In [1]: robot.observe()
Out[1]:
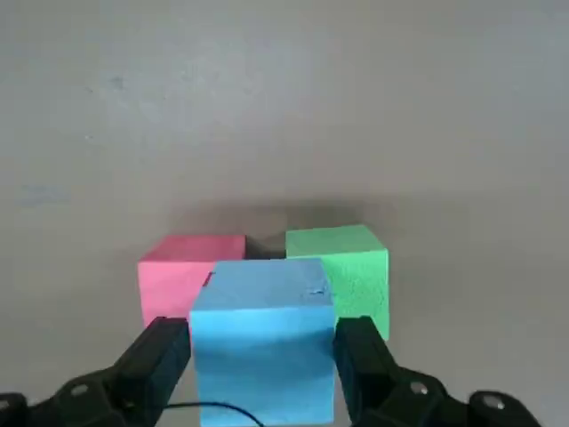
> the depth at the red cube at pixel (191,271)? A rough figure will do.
about 8 inches
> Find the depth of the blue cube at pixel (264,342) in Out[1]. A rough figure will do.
about 6 inches
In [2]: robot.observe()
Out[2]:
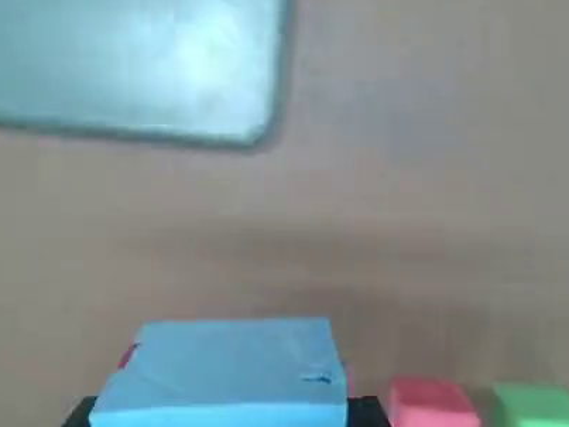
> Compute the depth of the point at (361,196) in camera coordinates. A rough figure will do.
about 18 inches
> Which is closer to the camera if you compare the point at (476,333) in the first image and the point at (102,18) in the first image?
the point at (102,18) in the first image
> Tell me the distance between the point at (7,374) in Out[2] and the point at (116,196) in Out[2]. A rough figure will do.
about 8 inches
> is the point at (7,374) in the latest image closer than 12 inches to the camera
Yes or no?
no
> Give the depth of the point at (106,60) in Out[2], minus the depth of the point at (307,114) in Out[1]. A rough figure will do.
8 inches
